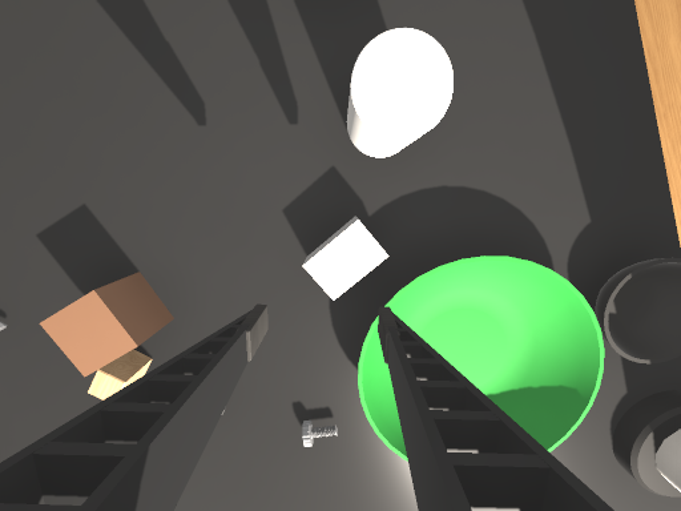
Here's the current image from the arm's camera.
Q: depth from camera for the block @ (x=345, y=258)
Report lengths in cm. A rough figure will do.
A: about 20 cm
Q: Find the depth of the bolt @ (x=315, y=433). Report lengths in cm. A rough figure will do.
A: about 25 cm
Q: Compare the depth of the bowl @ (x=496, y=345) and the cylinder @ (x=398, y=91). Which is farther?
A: the bowl
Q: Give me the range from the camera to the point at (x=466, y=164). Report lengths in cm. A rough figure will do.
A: about 22 cm
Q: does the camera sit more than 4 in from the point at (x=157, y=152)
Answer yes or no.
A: yes
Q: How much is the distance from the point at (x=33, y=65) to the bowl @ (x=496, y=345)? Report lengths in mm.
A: about 390 mm
